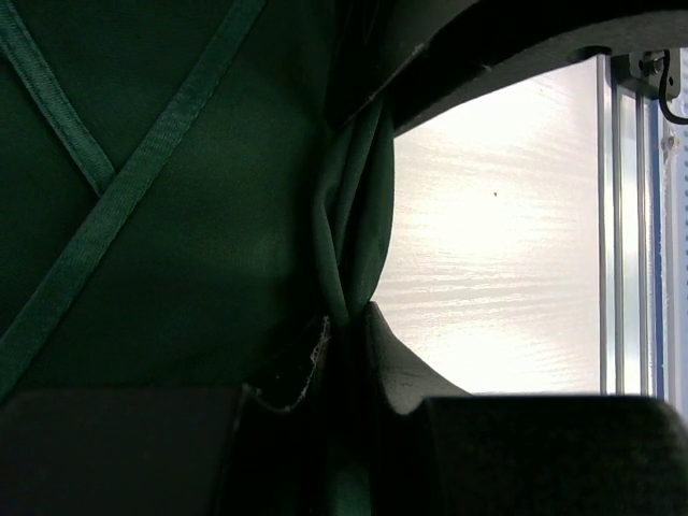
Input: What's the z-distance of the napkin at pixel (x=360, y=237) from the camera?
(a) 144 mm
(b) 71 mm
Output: a
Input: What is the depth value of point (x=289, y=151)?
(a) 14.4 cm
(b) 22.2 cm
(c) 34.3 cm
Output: a
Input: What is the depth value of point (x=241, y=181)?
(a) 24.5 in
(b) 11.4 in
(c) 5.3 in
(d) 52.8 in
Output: c
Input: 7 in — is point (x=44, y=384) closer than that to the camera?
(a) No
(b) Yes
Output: b
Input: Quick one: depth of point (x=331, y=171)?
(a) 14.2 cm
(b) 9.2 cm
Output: a
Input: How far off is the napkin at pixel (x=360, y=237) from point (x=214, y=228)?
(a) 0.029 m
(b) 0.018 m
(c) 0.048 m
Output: c
